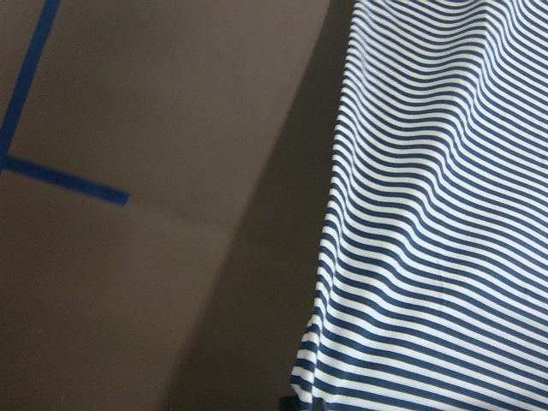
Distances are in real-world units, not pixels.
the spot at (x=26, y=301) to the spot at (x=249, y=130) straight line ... 7.1 inches
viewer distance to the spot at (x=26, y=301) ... 9.9 inches
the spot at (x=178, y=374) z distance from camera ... 10.0 inches
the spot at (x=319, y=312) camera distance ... 7.2 inches
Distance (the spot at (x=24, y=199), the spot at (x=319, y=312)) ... 8.1 inches
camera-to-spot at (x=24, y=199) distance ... 10.2 inches
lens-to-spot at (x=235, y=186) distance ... 10.7 inches
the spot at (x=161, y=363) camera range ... 10.0 inches
